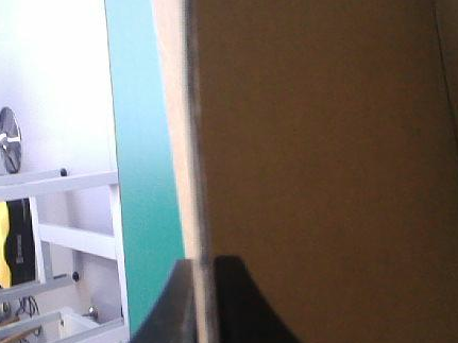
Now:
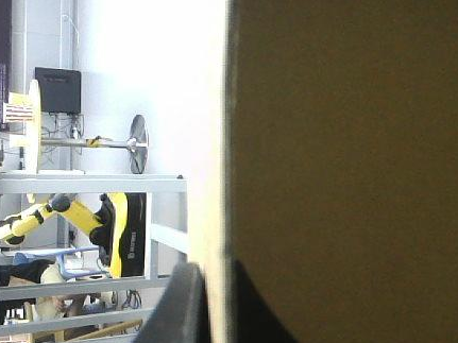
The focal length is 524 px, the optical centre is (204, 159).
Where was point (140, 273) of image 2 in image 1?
[33, 277]
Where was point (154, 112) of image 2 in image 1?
[24, 101]
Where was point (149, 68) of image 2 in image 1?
[10, 58]
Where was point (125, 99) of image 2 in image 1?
out of view
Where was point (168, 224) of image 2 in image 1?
[58, 223]
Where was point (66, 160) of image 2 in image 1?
out of view
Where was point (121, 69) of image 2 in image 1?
out of view
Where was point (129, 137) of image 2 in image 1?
out of view
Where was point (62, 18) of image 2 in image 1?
out of view
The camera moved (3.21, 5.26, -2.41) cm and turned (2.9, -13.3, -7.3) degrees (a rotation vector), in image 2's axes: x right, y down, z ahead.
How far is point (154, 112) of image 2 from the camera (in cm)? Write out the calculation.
In image 1: (24, 101)
Lens distortion: small
With the camera's turn undone = (24, 101) rotated by (-2.9, 13.3, 7.3) degrees = (159, 116)
Disparity in x = 159 - 154 = 5 px, too small to triangulate
Depth by eye ~ 321.8 cm
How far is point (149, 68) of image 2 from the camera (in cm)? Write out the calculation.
In image 1: (10, 58)
Lens distortion: small
With the camera's turn undone = (10, 58) rotated by (-2.9, 13.3, 7.3) degrees = (152, 75)
Disparity in y = 75 - 68 = 7 px, too small to triangulate
Depth by eye ~ 334.6 cm
